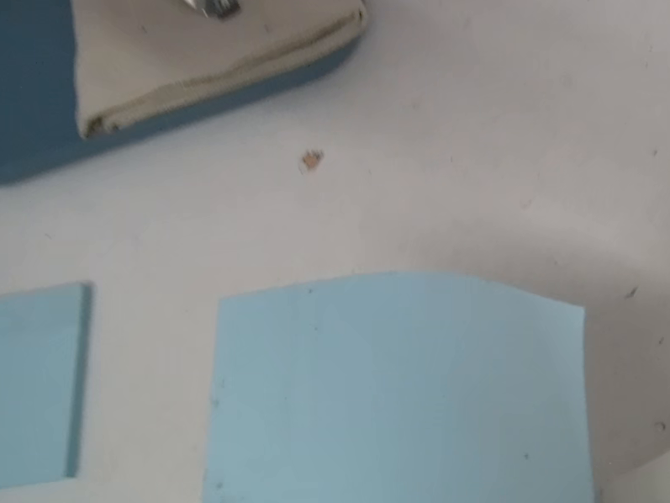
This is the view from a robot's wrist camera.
Estimate the camera's range to the pale blue sticky note @ (393, 412).
8.9 centimeters
How far into the scene is the point at (463, 252), counting from the camera?
22.2 centimeters
Depth to the point at (297, 480), please.
8.8 centimeters
How far back from the lens is the point at (53, 237)?
26.8 centimeters
Could you check which is nearer to the camera, the point at (475, 125) or the point at (298, 332)?
the point at (298, 332)
Need depth of the point at (276, 481) from the camera.
8.9 centimeters
Any idea how far the pale blue sticky note @ (393, 412) is from the point at (463, 252)?
14.2 centimeters
